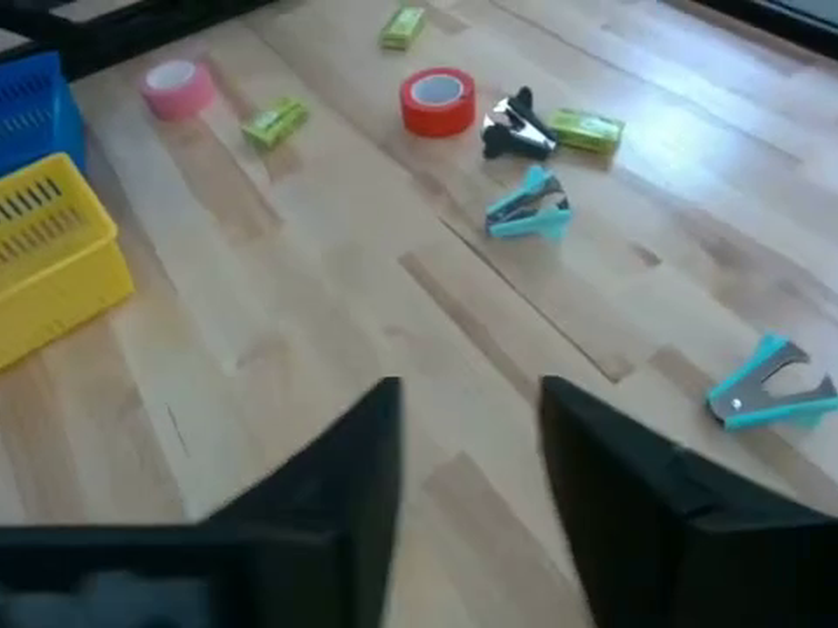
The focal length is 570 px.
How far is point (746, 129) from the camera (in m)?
0.428
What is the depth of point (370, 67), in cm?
52.9
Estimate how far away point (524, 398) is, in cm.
31.4
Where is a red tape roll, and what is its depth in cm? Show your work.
Position in the image: (439, 89)
Edge pixels: (402, 102), (473, 102)
Size in the image = 473 - 402 = 71 px
Real size ~ 5.6 cm
Distance from the camera = focal length * real size / size in the image = 570 * 5.6 / 71 = 45.0 cm
